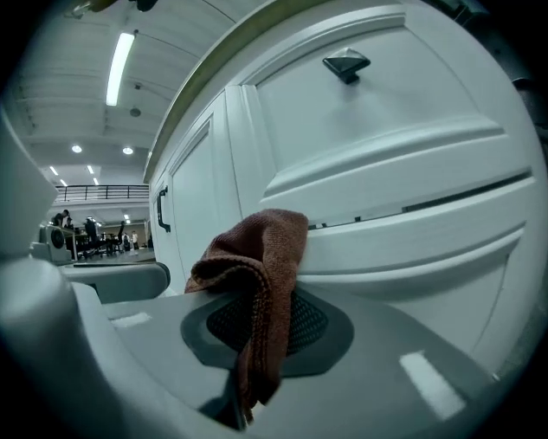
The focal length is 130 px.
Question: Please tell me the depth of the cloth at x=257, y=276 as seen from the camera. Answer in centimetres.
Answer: ~7.7 cm.

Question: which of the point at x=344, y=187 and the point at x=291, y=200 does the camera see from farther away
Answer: The point at x=291, y=200.

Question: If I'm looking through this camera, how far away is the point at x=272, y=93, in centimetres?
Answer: ~10.6 cm.

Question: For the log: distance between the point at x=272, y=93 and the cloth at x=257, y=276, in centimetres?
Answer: ~17.4 cm.

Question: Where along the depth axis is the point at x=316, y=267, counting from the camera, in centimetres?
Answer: ~9.3 cm.

